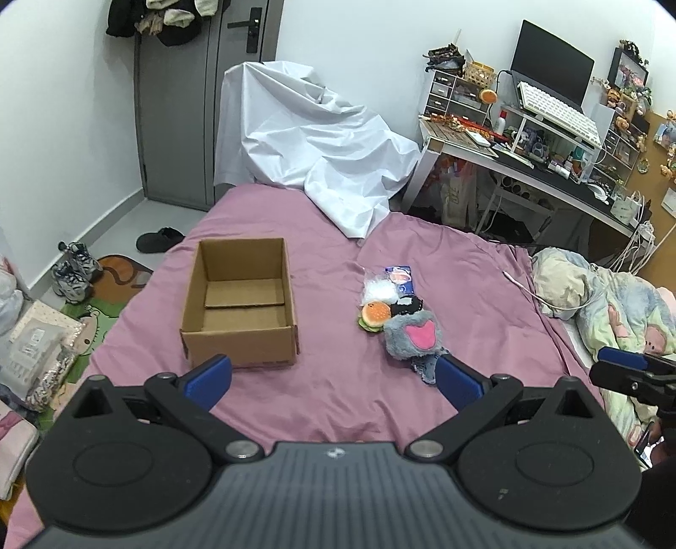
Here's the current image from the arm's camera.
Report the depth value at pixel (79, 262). About 100.9 centimeters.
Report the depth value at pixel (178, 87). About 116.4 centimeters.
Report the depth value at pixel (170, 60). About 107.1 centimeters.
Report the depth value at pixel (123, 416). About 6.1 centimeters.
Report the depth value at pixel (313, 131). About 95.9 centimeters.
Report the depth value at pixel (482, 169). About 110.3 centimeters.
